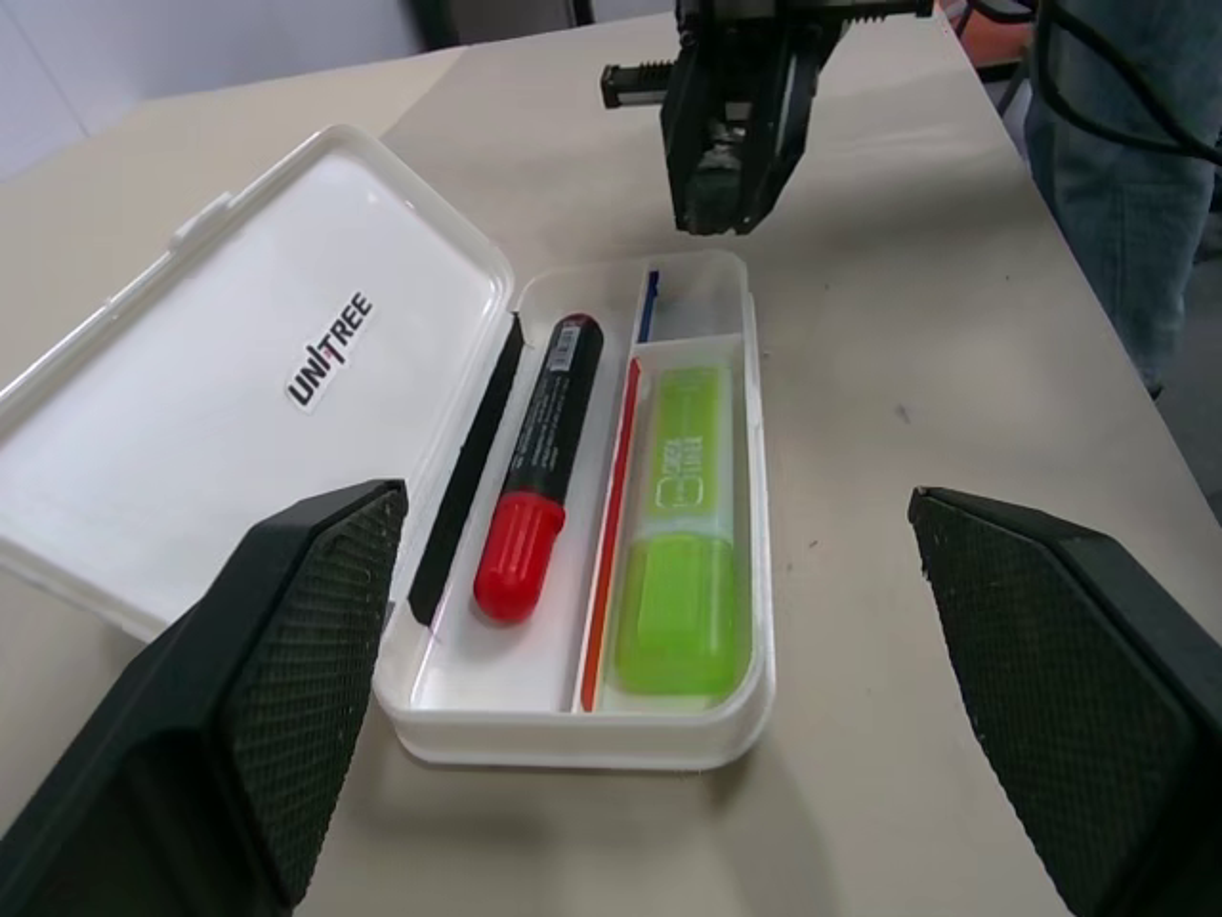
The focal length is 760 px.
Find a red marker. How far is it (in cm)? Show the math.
Location: (539, 467)
Edges: (512, 460), (570, 478)
Apparent size = sqrt((570 - 512)**2 + (478 - 460)**2) = 61 px
Real size ~ 1.7 cm
Distance = focal length * real size / apparent size = 760 * 1.7 / 61 = 21.2 cm
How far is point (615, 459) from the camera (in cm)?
21.5
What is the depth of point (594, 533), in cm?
20.6
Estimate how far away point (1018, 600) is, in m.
0.078
